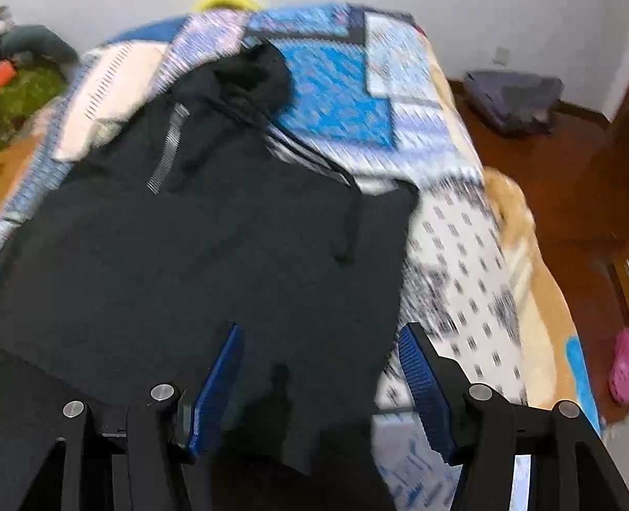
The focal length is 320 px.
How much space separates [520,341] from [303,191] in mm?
222

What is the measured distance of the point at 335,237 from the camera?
24.6cm

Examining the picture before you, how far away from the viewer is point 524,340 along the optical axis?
19.5cm

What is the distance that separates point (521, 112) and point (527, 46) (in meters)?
0.450

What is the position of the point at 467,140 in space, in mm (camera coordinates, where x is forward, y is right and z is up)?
(419, 229, 173)

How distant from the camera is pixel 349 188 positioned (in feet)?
0.939

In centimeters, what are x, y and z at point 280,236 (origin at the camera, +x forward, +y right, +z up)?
(25.6, -2.7, 1.5)

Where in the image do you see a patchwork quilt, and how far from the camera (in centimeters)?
(338, 105), 42.6 centimeters

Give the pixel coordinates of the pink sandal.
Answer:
(626, 364)

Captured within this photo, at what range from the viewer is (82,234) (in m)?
0.256

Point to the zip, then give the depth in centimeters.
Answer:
(167,151), 30.3 centimeters

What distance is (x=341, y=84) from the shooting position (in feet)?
1.489

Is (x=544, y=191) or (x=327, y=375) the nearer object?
(x=327, y=375)

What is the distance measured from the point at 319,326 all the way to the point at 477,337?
0.328ft

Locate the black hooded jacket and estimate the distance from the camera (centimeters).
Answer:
[204,260], 24.2 centimeters

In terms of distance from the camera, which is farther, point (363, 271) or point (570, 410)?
point (363, 271)

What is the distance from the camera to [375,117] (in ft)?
1.361

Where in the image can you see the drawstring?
(349,219)

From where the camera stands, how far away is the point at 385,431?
14.1cm

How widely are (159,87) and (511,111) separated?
1221 millimetres

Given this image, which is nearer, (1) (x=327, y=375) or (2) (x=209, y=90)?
(1) (x=327, y=375)

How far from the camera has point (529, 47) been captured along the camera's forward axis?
102.1 cm

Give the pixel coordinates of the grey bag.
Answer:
(514, 100)
